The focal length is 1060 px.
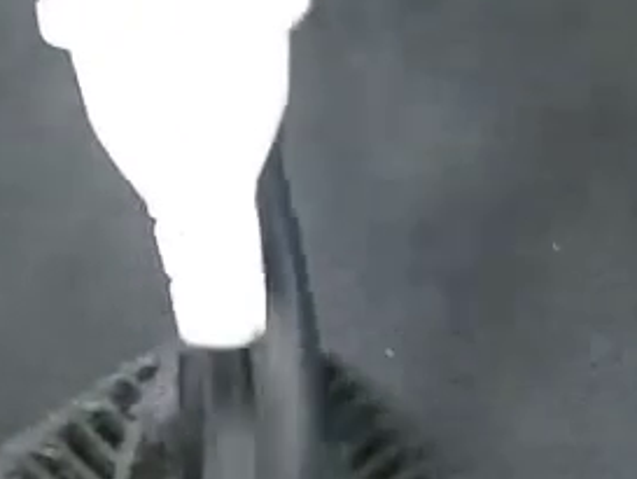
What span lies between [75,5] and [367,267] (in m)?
0.100

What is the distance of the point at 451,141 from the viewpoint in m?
0.182

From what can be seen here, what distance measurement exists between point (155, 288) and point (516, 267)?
0.064 m

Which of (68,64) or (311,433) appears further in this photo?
(68,64)

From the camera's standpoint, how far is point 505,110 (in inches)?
7.09

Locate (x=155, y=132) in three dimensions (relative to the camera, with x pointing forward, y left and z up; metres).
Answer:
(0.099, 0.015, 0.010)

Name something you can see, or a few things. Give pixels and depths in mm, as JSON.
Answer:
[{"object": "white two-prong plug", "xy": [178, 92], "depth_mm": 97}]

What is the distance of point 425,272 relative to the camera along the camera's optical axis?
0.188m

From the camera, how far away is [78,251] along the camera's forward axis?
189mm

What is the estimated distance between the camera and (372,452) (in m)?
0.109

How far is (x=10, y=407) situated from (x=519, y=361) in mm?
94

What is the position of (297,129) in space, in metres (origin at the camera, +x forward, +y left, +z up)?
(0.182, 0.004, 0.019)

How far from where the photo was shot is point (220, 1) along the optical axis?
95 millimetres

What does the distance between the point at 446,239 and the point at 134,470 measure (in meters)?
0.092

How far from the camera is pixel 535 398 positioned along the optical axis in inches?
7.58

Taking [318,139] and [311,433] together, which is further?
[318,139]

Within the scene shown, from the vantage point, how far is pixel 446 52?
0.178m
